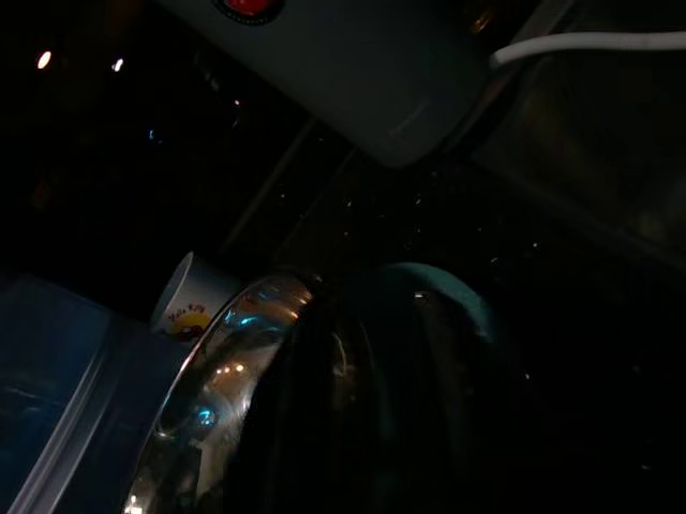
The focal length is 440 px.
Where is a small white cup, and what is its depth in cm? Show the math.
Position in the image: (198, 288)
Opposite edges: (172, 337), (213, 268)
Apparent span = √((213 - 172)² + (337 - 268)²) = 80 px
Actual span ≈ 7.6 cm
Depth = focal length × actual span / apparent span = 440 × 7.6 / 80 = 41.8 cm
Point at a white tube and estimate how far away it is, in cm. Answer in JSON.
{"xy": [617, 42], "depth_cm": 33.6}
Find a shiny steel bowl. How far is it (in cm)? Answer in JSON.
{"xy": [191, 444], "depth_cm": 22.7}
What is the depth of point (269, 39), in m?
0.273
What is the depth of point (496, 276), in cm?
21.0
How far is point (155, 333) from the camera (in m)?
0.422
